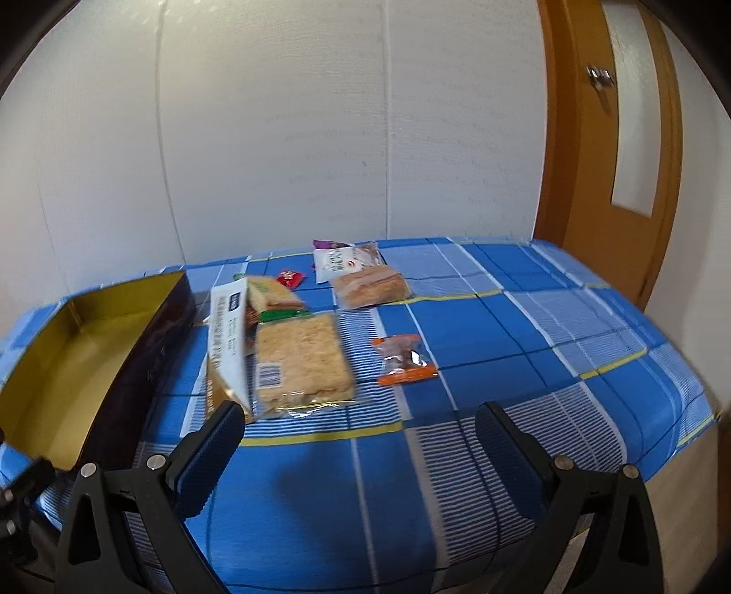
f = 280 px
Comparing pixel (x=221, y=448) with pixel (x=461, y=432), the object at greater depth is pixel (x=461, y=432).
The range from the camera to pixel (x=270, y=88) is thirty-two centimetres.
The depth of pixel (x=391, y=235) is fifty-one centimetres.
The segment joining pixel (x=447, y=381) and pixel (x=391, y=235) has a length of thirty-six centimetres.
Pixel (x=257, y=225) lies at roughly forty-five centimetres from the camera.
